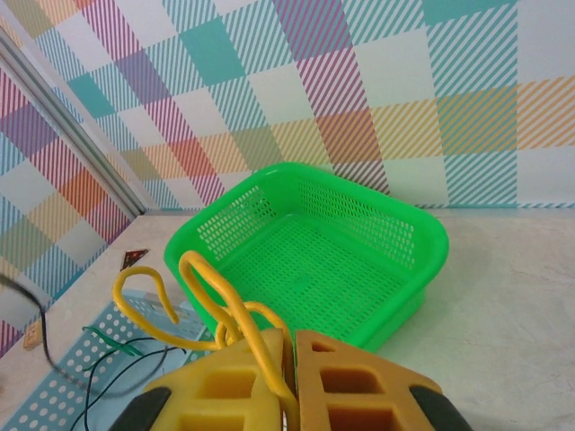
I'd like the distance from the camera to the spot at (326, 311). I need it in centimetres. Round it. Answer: Measured from the camera, the spot at (326, 311) is 46 centimetres away.
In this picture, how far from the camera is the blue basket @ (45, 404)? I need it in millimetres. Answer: The distance from the camera to the blue basket @ (45, 404) is 450 millimetres.
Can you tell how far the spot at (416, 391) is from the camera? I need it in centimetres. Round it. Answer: The spot at (416, 391) is at a depth of 6 centimetres.
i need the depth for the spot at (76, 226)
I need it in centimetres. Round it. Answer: The estimated depth of the spot at (76, 226) from the camera is 85 centimetres.
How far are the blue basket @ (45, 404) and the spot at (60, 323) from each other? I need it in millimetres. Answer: As the crow flies, the blue basket @ (45, 404) to the spot at (60, 323) is 266 millimetres.
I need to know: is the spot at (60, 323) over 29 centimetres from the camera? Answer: Yep.
